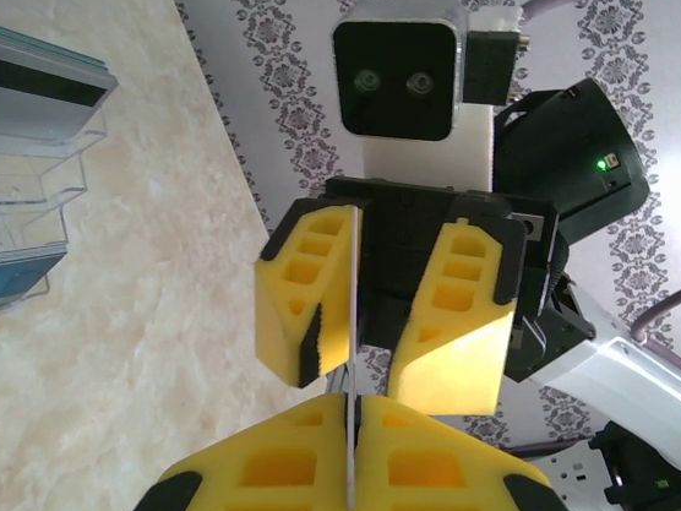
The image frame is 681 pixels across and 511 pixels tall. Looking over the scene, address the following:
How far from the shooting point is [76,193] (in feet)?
1.166

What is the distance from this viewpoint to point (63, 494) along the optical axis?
0.971 feet

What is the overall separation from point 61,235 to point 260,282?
25.8 cm

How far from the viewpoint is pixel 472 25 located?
15.3 cm

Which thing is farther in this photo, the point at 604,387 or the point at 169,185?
the point at 169,185

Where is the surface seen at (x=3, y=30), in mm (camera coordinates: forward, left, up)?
(184, 130, 87)

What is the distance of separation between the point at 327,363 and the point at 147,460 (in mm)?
291

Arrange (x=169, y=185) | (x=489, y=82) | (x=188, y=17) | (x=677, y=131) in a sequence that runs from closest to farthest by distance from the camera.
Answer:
(x=489, y=82), (x=169, y=185), (x=677, y=131), (x=188, y=17)

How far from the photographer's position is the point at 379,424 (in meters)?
0.079

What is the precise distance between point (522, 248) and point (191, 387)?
36.8cm

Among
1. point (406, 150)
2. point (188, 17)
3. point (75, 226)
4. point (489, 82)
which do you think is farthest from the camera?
point (188, 17)

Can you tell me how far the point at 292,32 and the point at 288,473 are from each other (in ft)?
2.094

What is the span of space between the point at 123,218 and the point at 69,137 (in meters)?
0.153

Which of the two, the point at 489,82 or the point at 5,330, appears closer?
the point at 489,82

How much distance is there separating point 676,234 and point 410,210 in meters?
0.625

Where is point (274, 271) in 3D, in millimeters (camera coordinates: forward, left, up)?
(142, 19, -5)

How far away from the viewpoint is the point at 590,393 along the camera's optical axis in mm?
322

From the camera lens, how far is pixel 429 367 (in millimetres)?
116

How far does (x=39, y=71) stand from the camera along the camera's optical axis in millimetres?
205

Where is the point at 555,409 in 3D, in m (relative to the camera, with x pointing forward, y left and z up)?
(0.759, -0.341, -0.245)

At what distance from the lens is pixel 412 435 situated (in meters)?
0.075

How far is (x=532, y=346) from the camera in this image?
0.876 ft
